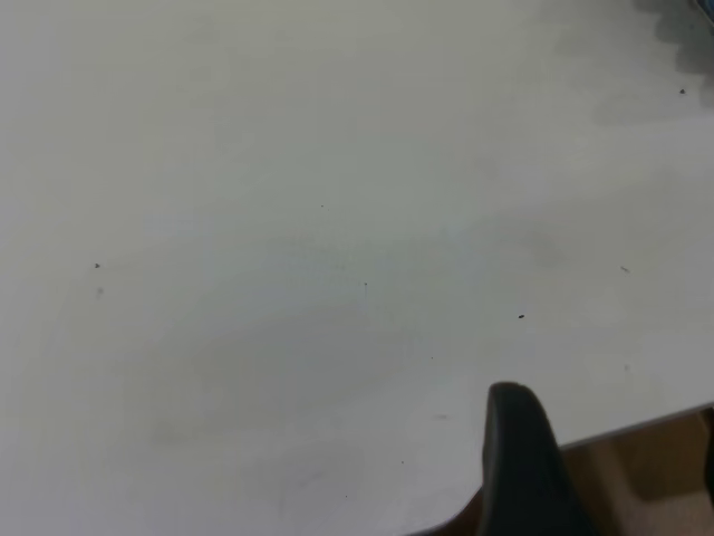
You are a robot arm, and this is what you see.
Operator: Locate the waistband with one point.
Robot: not in view
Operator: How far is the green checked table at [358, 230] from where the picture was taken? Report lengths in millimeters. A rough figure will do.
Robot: can't see any green checked table
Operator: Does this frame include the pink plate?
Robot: no
